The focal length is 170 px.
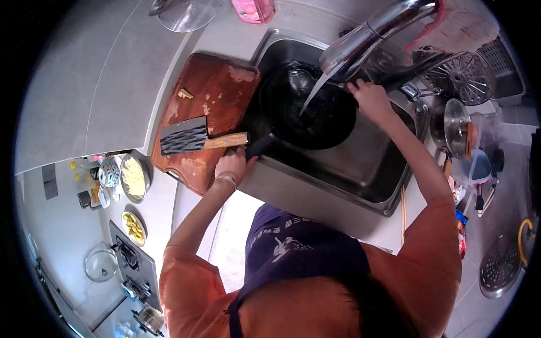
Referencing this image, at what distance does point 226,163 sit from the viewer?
0.401 m

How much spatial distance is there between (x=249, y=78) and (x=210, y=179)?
0.987 ft

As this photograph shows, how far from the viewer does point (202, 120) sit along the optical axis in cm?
43.4

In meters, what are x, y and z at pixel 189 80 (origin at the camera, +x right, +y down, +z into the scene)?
(-0.272, -0.283, 0.423)

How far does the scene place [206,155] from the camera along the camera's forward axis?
45.7cm

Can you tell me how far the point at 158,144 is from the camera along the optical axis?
1.539 feet

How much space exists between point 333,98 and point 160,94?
61.4 centimetres

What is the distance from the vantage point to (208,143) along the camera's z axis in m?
0.434

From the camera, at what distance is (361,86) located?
31.7 centimetres

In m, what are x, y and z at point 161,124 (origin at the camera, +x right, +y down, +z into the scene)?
(-0.388, -0.159, 0.458)

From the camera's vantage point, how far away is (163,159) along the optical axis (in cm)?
47.5

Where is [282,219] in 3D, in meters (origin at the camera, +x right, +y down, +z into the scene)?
(0.010, 0.139, 0.509)

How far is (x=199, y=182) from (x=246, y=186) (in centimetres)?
14.3

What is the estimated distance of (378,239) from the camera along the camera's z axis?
1.538 ft

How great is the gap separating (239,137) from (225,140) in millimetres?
42

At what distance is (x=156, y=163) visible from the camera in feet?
1.589
